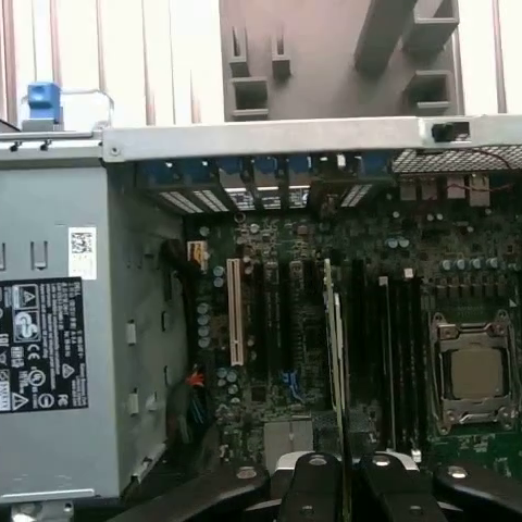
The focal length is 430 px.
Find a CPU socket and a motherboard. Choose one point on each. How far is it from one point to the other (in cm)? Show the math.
CPU socket: at (475, 377), depth ≈ 36.0 cm
Motherboard: at (451, 285), depth ≈ 36.5 cm
Offset across the image ≈ 8.0 cm
Depth offset = 36.5 − 36.0 = 0.5 cm
Distance = √(offset across the image² + depth offset²) = √(8.0² + 0.5²) = 8.0 cm
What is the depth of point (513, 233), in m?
0.372
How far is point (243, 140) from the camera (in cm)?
21.1
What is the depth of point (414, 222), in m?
0.366
